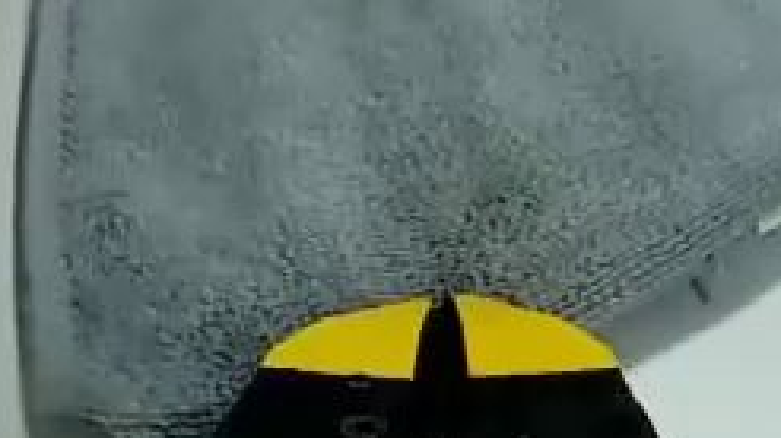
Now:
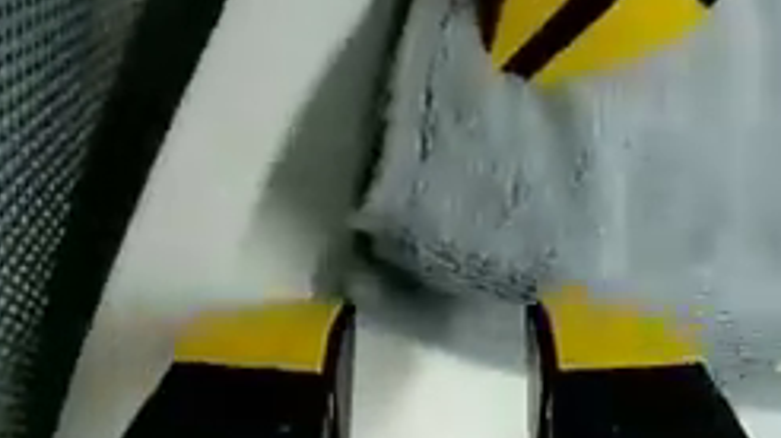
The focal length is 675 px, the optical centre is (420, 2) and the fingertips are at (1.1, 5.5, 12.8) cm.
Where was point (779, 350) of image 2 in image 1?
[761, 205]
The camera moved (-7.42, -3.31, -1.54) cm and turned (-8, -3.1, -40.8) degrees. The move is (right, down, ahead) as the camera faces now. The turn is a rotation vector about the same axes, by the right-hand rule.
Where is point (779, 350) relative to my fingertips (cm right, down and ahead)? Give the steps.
Match in image 1: (761, 205)
Lens distortion: too large to triangulate
Depth by eye ≈ 16.2 cm
Right of the camera ≈ 10.8 cm
Down from the camera ≈ 10.5 cm
From the fingertips = (right, down, depth) - fingertips = (10.8, 10.5, 16.2) - (1.1, 5.5, 12.8) = (9.7, 5.0, 3.4) cm
Between the fingers? no
